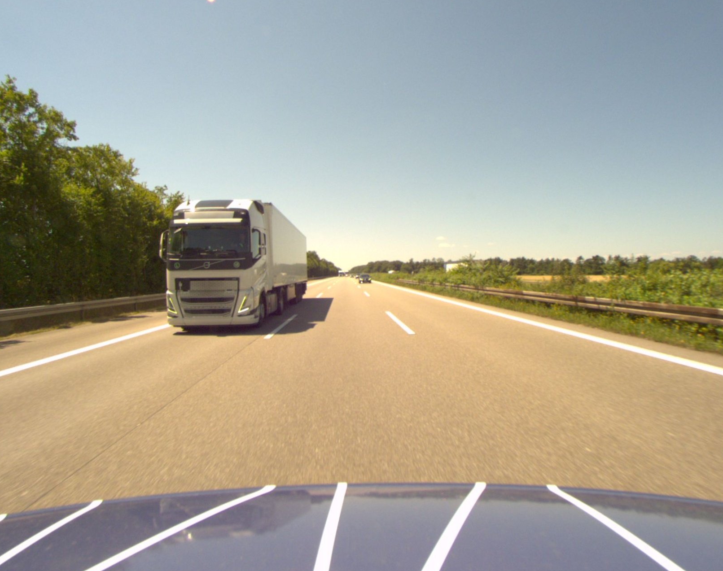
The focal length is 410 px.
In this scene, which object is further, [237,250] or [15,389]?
[237,250]

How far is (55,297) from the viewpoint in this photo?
17.3 meters

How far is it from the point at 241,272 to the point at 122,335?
14.4ft

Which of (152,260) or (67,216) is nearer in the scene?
(67,216)

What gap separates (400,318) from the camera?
14.5 meters

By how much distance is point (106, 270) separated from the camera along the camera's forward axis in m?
20.5

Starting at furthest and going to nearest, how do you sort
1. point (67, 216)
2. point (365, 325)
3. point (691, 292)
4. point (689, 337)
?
point (67, 216)
point (365, 325)
point (691, 292)
point (689, 337)

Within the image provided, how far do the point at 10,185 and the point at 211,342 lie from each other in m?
11.6

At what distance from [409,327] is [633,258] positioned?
6.52 meters

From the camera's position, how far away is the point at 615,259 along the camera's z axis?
1247 centimetres

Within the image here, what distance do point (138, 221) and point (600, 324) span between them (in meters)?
24.0

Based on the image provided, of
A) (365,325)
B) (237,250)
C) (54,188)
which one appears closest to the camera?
(237,250)

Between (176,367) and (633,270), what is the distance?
12028 mm

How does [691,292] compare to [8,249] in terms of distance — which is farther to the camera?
[8,249]

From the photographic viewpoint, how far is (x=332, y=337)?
10.6 m

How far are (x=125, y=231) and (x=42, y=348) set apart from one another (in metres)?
14.5

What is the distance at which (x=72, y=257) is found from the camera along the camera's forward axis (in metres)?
18.0

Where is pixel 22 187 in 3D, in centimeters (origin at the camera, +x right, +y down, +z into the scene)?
(-1277, -367, 1465)

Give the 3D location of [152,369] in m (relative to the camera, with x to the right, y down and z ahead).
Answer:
(-3.90, 1.55, 7.40)

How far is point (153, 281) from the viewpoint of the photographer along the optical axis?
25.4 m

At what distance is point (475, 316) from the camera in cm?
1440

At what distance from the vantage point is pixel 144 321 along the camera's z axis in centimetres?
1553

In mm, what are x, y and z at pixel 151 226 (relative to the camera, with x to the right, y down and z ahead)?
(-13744, -3829, 25759)
